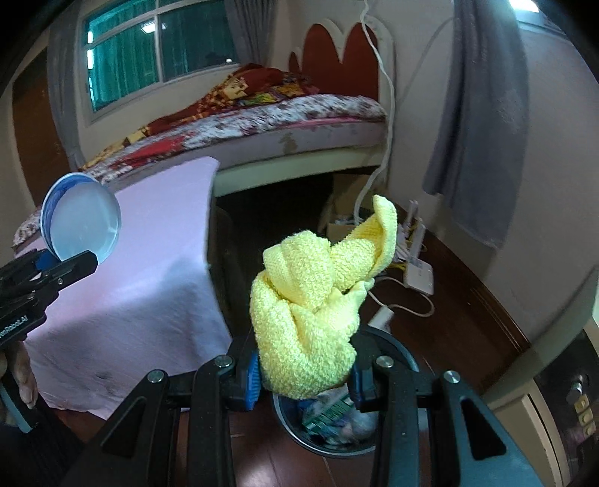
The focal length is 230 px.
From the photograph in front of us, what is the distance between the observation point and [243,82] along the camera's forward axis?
1.136 meters

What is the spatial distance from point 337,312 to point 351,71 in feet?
4.010

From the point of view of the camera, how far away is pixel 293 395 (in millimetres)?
80

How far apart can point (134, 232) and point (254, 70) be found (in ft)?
5.234

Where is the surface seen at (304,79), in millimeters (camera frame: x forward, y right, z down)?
(1216, 20, -1218)

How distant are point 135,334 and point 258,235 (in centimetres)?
79.1

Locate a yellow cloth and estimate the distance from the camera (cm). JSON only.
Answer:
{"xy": [310, 311], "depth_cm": 9.3}

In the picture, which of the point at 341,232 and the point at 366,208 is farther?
the point at 366,208

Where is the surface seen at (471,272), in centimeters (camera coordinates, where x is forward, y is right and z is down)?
(66.3, 61.1, 5.1)

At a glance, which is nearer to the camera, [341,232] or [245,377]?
[245,377]

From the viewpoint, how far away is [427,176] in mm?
561

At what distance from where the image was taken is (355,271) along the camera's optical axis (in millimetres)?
108

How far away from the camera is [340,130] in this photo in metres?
0.773

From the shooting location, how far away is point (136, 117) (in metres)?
1.382

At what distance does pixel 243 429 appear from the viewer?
1.485 ft

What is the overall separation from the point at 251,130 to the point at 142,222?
496 mm

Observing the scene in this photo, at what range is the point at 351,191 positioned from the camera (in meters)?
1.006

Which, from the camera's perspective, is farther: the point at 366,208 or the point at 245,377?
the point at 366,208
